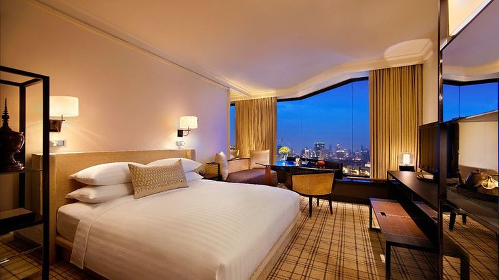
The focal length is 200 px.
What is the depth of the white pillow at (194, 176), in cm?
305.1
